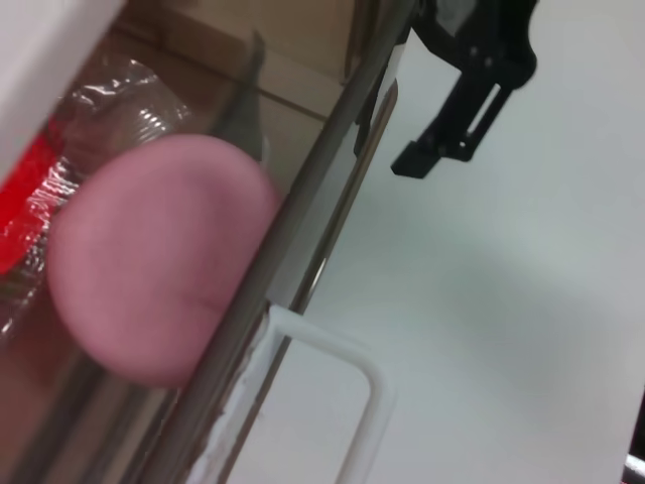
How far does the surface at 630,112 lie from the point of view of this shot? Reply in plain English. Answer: In this image, the depth of the surface at 630,112 is roughly 394 mm.
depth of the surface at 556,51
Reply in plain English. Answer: The range from the camera to the surface at 556,51 is 397 mm.
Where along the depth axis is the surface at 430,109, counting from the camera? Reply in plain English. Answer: The camera is separated from the surface at 430,109 by 387 mm.
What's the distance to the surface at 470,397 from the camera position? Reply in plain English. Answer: The z-distance from the camera to the surface at 470,397 is 362 mm.
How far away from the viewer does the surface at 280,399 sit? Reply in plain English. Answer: The distance from the camera to the surface at 280,399 is 356 mm.
